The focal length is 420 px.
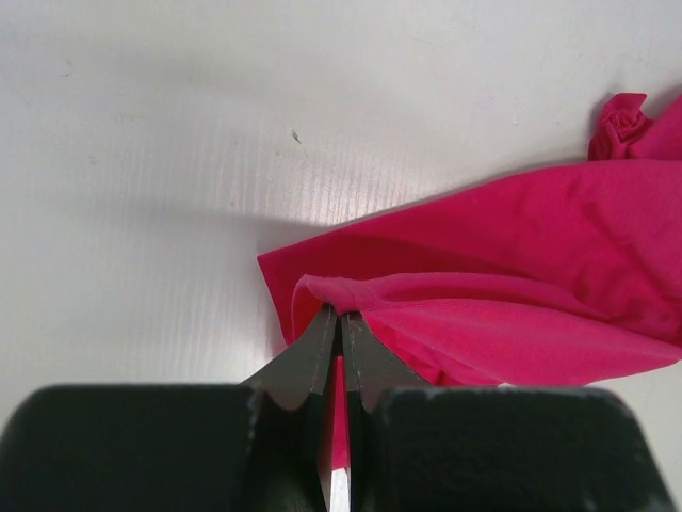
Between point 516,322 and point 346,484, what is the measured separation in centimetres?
20.1

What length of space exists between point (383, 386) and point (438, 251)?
18.4 centimetres

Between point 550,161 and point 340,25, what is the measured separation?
15.3 cm

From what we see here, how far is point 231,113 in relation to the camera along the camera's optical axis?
219mm

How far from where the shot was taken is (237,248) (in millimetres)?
234

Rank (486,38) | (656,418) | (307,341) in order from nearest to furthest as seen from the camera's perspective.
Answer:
(307,341)
(486,38)
(656,418)

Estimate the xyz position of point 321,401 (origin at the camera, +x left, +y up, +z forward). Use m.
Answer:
(0.003, -0.022, 0.065)

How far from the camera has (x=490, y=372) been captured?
242 mm

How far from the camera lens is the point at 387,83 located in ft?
0.764

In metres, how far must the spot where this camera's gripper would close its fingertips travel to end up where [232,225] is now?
0.108

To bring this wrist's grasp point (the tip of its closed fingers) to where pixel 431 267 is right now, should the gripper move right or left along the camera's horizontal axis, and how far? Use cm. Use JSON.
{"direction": "right", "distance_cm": 5.4}

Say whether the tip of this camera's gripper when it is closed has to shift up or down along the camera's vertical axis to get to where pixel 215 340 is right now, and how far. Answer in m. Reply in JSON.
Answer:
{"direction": "down", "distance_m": 0.028}

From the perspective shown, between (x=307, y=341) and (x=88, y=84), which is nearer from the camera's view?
(x=307, y=341)

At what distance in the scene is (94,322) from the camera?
22.7 centimetres

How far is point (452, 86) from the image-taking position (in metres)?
0.241

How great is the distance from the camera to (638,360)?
26.9cm

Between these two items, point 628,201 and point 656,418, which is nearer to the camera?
point 628,201

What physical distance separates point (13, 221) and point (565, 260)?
315mm

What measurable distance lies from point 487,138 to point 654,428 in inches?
10.67

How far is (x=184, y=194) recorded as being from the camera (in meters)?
0.223

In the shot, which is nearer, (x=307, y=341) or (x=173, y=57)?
(x=307, y=341)

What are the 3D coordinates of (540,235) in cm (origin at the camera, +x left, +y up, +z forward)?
(-12.3, 1.7, 26.0)

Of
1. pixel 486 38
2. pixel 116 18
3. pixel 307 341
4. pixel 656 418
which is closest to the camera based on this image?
pixel 307 341

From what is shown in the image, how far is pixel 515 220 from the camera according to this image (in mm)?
256

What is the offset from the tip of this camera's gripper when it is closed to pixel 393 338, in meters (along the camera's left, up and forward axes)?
(-0.029, -0.024, 0.076)

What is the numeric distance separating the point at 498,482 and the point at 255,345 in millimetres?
231

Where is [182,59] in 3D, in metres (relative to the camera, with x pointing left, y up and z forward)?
(0.081, 0.103, 0.210)
